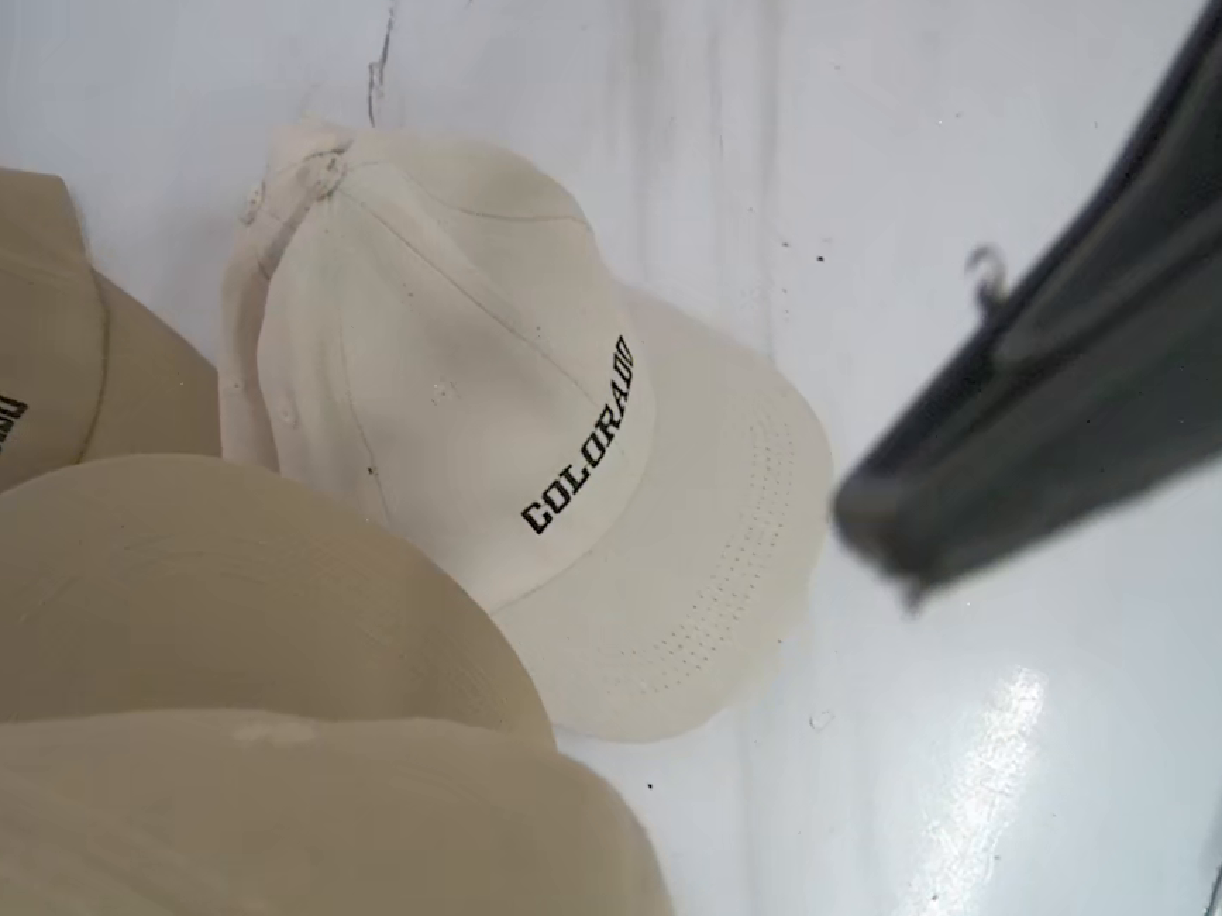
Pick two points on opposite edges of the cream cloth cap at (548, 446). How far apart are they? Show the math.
Physical size ≈ 24.0 cm
Edges: (249, 205), (782, 636)
Size in the image = √((782 − 249)² + (636 − 205)²) = 685 px
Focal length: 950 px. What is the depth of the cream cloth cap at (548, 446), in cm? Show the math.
Distance from the camera = focal length × physical size / size in the image = 950 × 24.0 / 685 = 33.3 cm
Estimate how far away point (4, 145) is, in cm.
43.5
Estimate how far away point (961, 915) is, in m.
0.39
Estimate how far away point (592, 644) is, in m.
0.37
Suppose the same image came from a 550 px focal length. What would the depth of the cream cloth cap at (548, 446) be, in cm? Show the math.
Distance from the camera = focal length × physical size / size in the image = 550 × 24.0 / 685 = 19.3 cm
